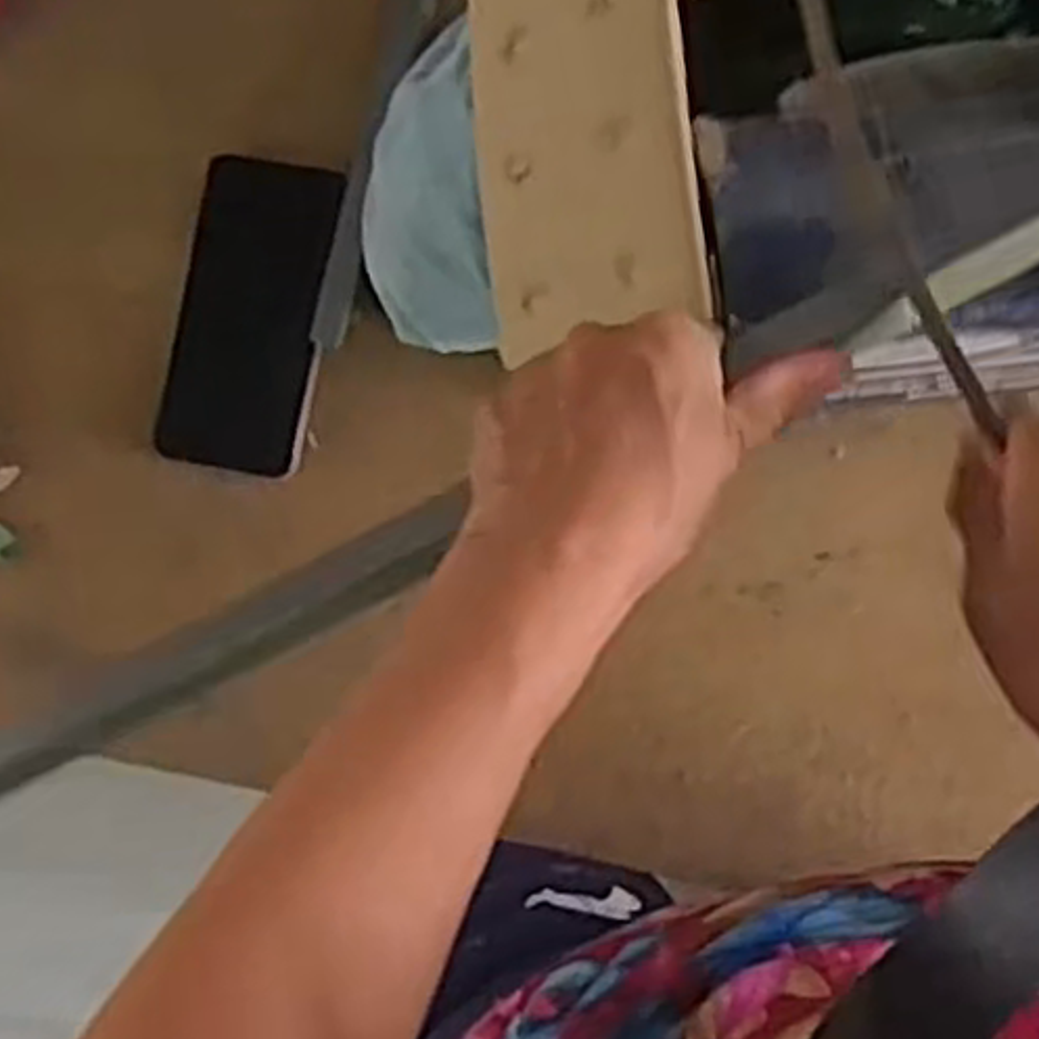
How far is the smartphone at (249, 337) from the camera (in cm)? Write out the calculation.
Edge pixels: (280, 161), (221, 470)
Physical span across the line of sight: about 16.0 cm
Apparent span = sqrt((280 - 221)^2 + (470 - 161)^2) = 315 px
Focal length: about 1460 px
Distance from the camera = focal length * physical span / apparent span = 1460 * 16.0 / 315 = 74.2 cm
